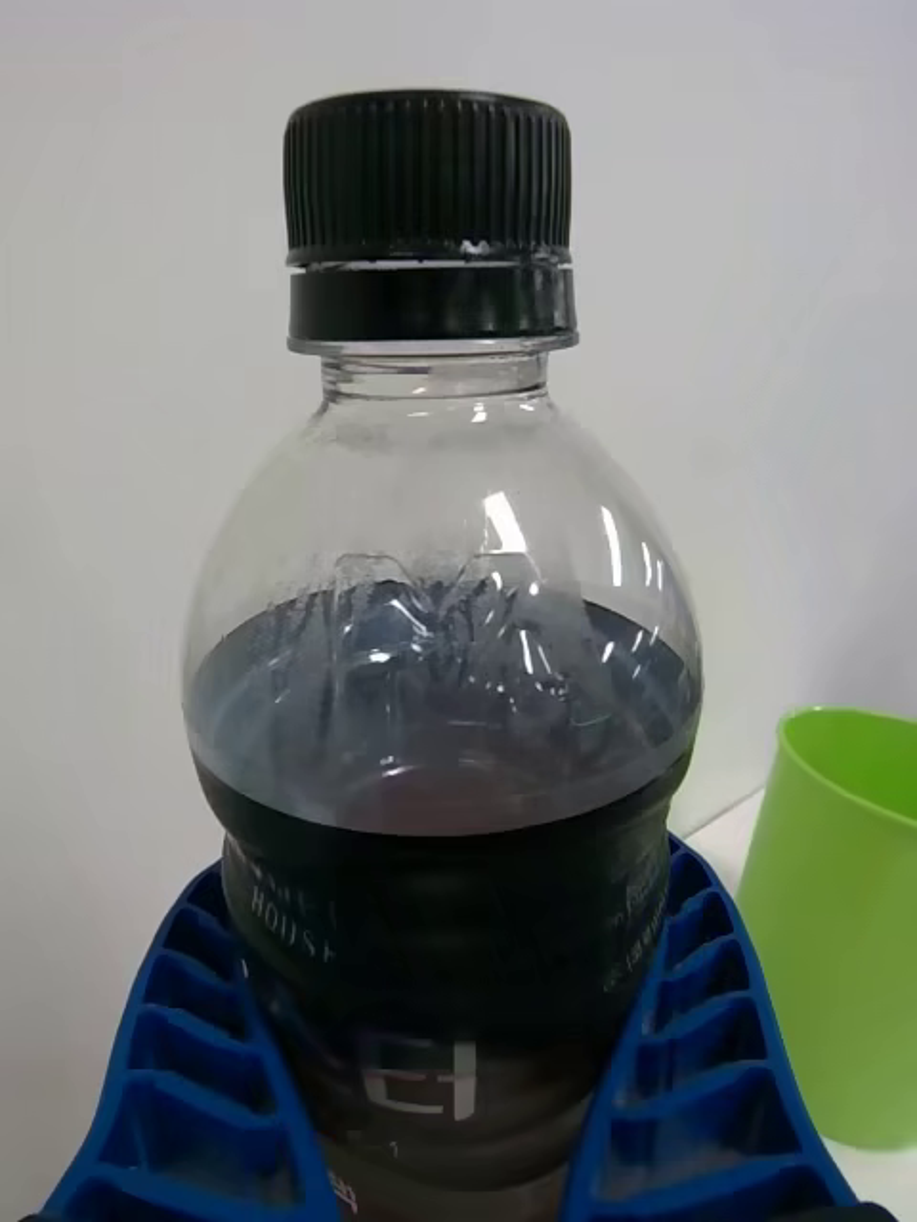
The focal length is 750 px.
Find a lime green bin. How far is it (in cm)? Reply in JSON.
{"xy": [830, 888], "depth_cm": 41.8}
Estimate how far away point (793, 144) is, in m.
0.460
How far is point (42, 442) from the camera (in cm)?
25.1
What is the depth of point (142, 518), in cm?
28.1
